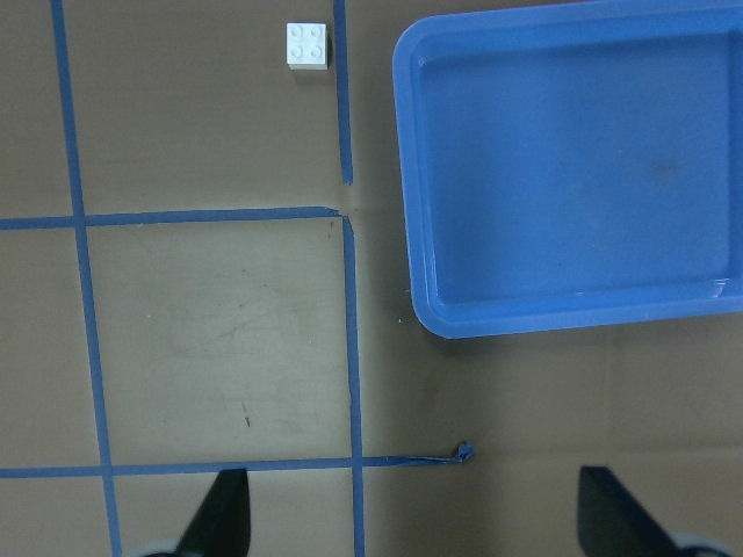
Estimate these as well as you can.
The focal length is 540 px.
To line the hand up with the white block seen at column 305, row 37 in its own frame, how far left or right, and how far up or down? You'd move 7 centimetres left and 22 centimetres up.
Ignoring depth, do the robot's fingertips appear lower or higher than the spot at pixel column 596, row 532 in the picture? In the picture, the robot's fingertips appear higher than the spot at pixel column 596, row 532.
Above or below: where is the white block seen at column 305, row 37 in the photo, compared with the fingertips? The white block seen at column 305, row 37 appears above the fingertips in the photo.
